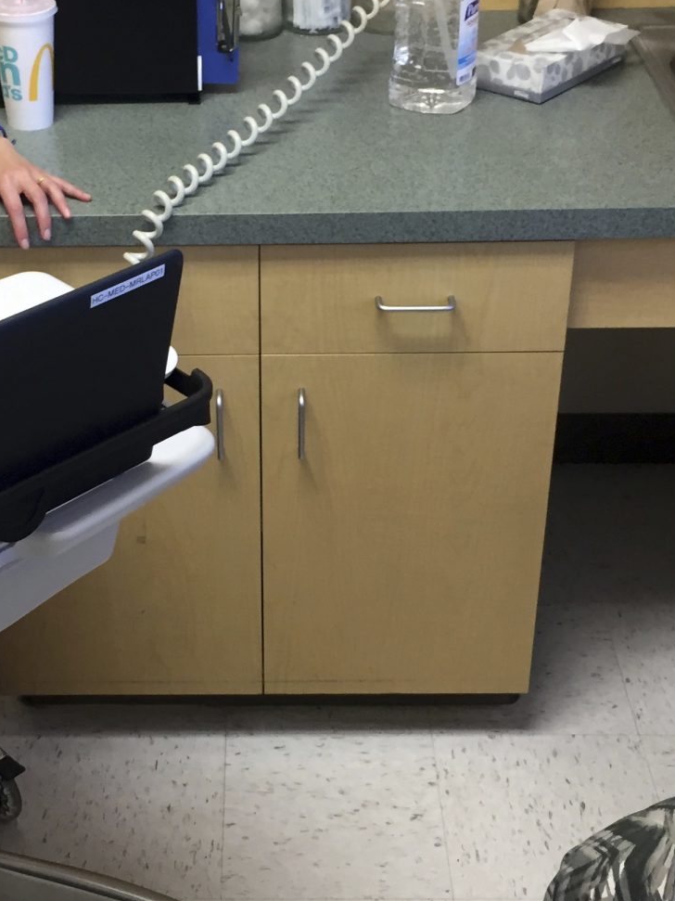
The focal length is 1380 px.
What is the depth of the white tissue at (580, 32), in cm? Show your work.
Opposite edges: (524, 48), (637, 32)
Real size ~ 15.4 cm
Size in the image = sqrt((637 - 524)**2 + (48 - 32)**2) = 114 px
Depth = focal length * real size / size in the image = 1380 * 15.4 / 114 = 186.4 cm
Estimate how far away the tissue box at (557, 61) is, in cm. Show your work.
Opposite edges: (482, 88), (614, 22)
Real size ~ 19.5 cm
Size in the image = sqrt((614 - 482)**2 + (88 - 22)**2) = 148 px
Depth = focal length * real size / size in the image = 1380 * 19.5 / 148 = 181.8 cm
